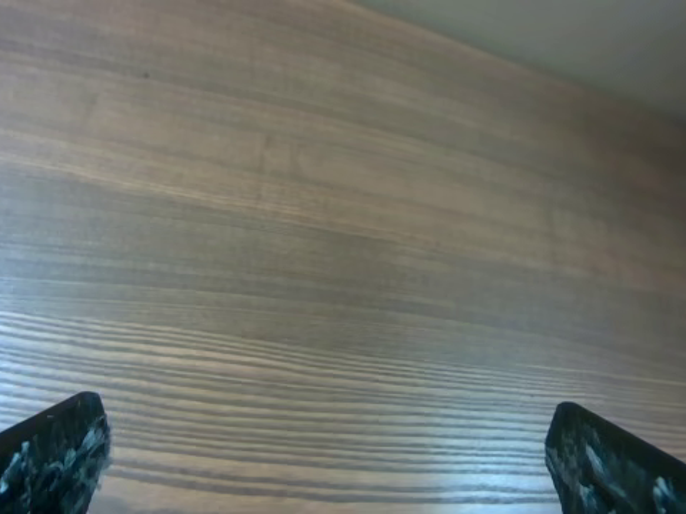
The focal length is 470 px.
Of the point at column 670, row 94 and the point at column 438, row 193, which has the smaller depth?

The point at column 438, row 193.

What's the camera depth reading for the point at column 476, row 170? [cm]

Approx. 59.2 centimetres.

Please give distance of the point at column 623, row 177 from the point at column 683, row 450. [cm]

Approx. 39.8 centimetres.

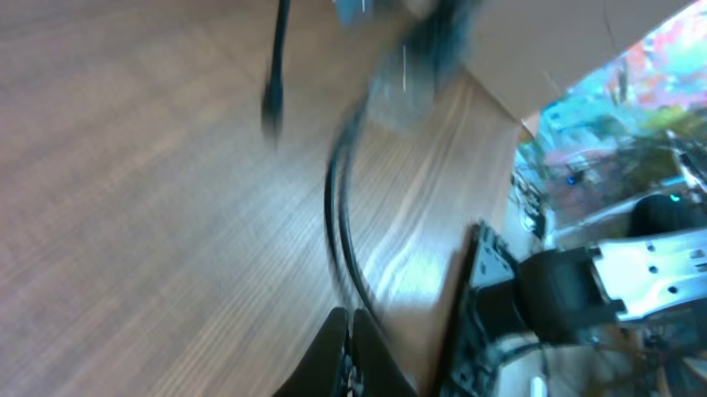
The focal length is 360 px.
Of the point at column 458, row 197 and the point at column 621, row 312, which has the smaller depth?

The point at column 621, row 312.

What's the camera depth reading for the point at column 367, row 244? [cm]

Approx. 40.9 centimetres.

Please give distance of the point at column 122, row 225 from the point at column 589, row 339. [cm]

Approx. 40.0 centimetres.

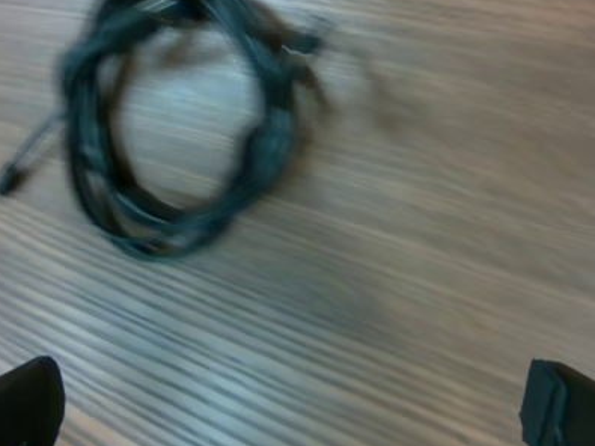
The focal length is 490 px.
What's the camera depth reading for the point at column 342, row 116? [cm]

Approx. 19.9 centimetres.

Please give distance of the point at column 166, row 9 from the point at column 583, row 32. [cm]

Approx. 16.4 centimetres.

